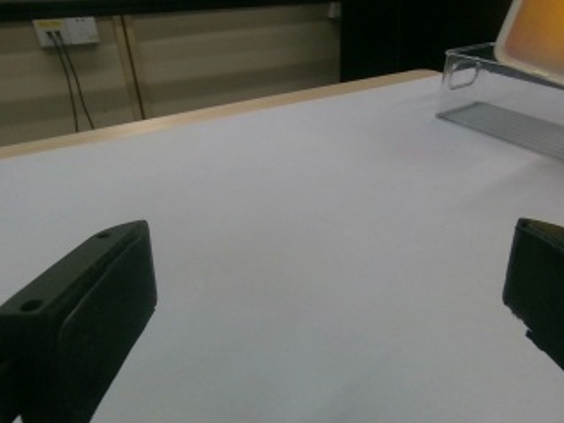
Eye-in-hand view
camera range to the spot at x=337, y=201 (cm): 30
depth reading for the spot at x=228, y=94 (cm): 168
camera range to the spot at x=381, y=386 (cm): 17
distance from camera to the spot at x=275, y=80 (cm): 179
